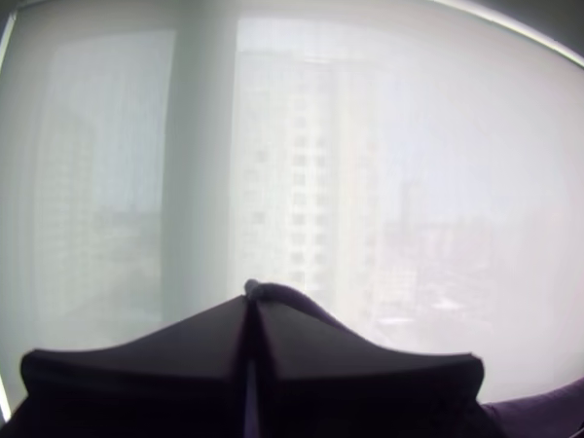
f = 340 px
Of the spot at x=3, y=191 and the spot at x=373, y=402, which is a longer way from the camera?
the spot at x=3, y=191
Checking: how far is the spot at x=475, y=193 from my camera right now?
67 centimeters
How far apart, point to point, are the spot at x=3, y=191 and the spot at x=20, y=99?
21 centimeters
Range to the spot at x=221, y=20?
59 centimeters
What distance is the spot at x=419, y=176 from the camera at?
65 centimeters
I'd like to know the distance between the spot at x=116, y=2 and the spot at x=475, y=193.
90 centimeters
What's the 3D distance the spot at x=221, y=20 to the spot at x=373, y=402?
71 centimeters
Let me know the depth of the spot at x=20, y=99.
53 centimeters
